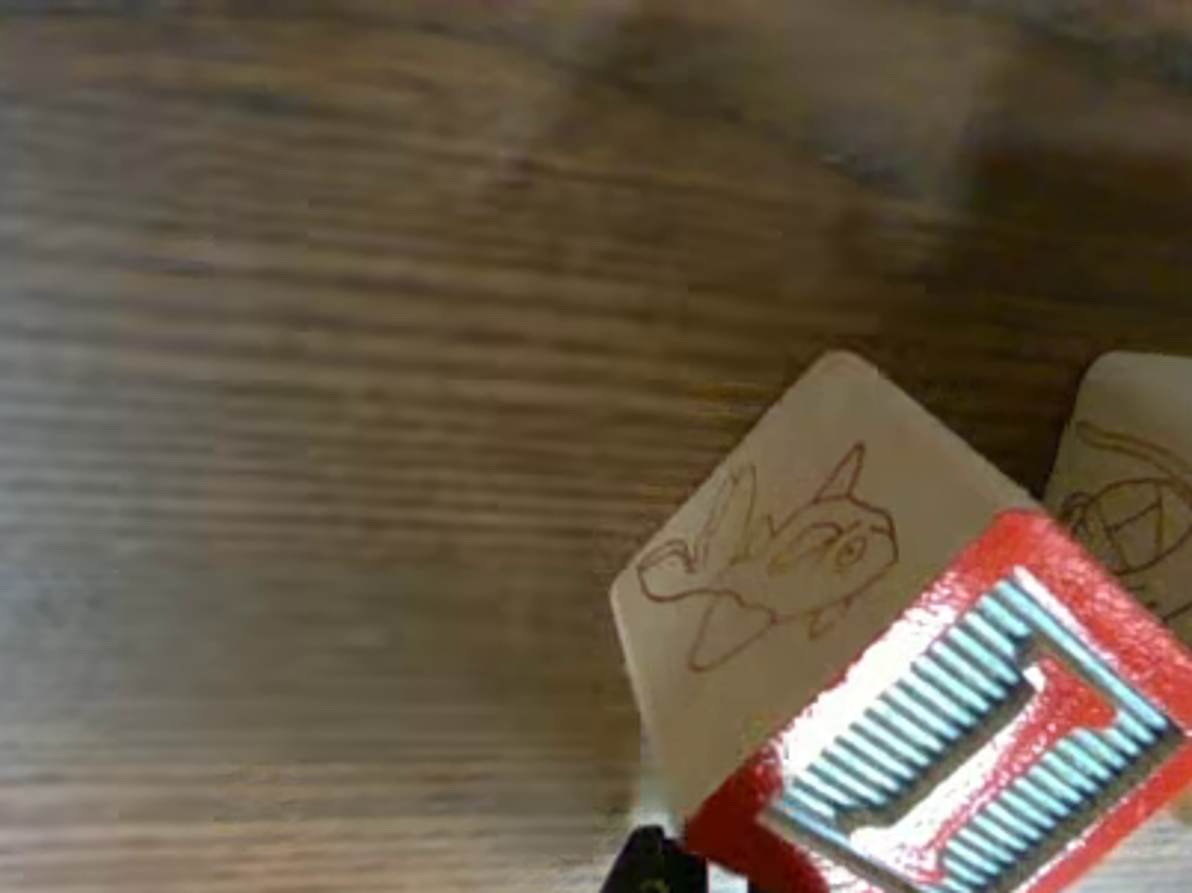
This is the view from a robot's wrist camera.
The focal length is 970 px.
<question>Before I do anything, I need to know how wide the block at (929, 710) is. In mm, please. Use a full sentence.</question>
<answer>The block at (929, 710) is roughly 42 mm across.</answer>
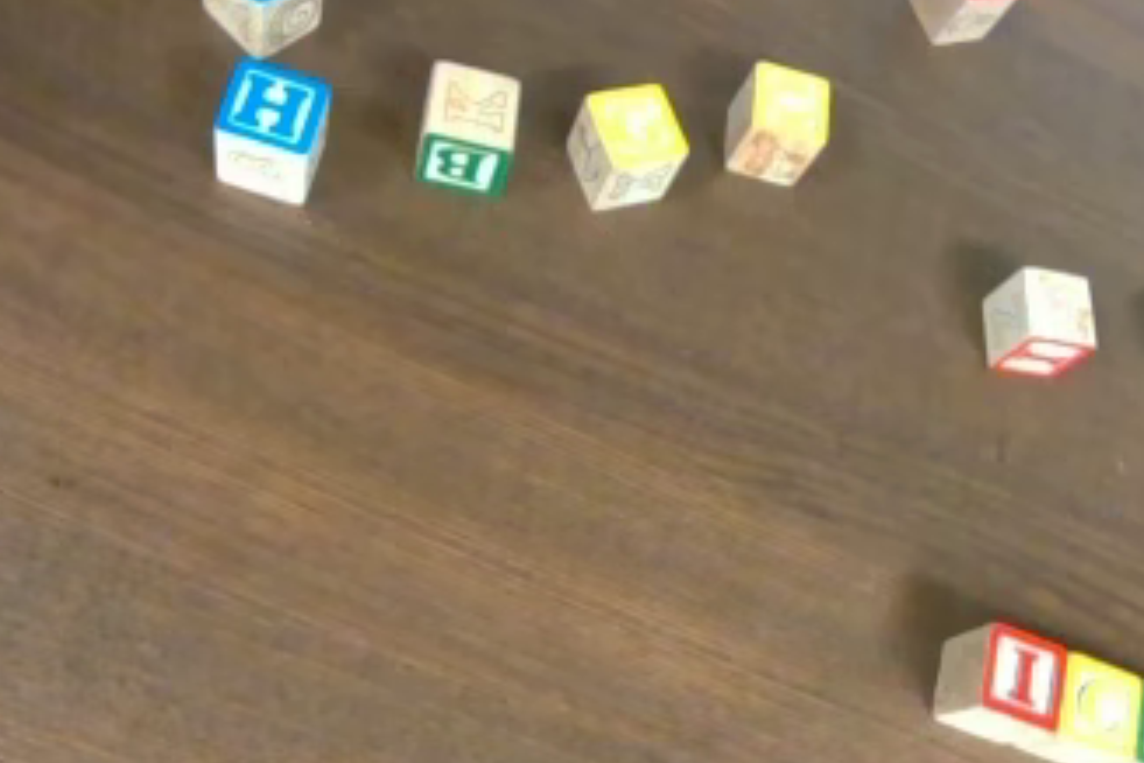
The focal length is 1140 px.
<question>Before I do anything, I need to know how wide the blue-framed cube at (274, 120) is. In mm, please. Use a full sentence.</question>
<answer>The blue-framed cube at (274, 120) is roughly 33 mm across.</answer>
